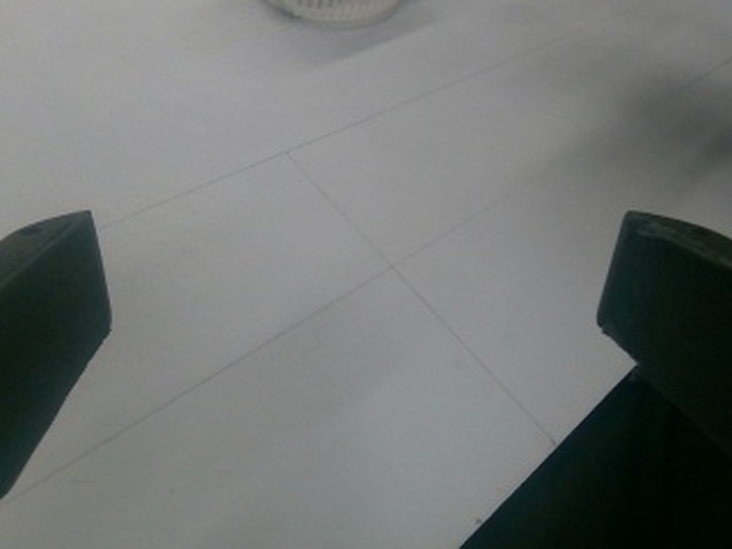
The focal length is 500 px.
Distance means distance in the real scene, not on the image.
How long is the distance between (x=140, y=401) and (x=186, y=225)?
0.089 metres

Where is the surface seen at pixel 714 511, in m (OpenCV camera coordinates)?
(0.146, 0.100, 0.222)

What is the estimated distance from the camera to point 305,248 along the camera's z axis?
0.797ft

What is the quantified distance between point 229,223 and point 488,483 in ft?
0.536

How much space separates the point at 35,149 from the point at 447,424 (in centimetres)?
24.1

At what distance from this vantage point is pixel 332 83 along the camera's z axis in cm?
32.1

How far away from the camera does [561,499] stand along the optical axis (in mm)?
205

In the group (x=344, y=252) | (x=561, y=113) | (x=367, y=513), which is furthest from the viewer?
(x=561, y=113)

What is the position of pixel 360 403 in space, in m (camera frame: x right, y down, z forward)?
(-0.003, 0.053, 0.205)

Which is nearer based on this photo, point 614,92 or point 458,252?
point 458,252

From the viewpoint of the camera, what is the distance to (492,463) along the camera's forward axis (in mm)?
205

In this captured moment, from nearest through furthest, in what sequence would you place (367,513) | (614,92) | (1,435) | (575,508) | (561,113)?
(1,435) → (367,513) → (575,508) → (561,113) → (614,92)

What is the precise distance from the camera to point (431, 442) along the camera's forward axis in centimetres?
20.3

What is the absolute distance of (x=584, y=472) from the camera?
0.703 ft

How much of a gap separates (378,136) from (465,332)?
13.4cm

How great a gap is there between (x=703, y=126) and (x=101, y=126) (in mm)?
409

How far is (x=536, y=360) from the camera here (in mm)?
238

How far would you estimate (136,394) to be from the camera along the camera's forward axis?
18.5cm

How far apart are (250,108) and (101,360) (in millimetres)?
172

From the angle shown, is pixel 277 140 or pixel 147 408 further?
pixel 277 140

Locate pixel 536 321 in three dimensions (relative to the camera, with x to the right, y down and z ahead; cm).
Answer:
(8.2, 2.3, 25.0)

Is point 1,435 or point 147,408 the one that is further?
point 147,408

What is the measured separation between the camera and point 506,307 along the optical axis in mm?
251
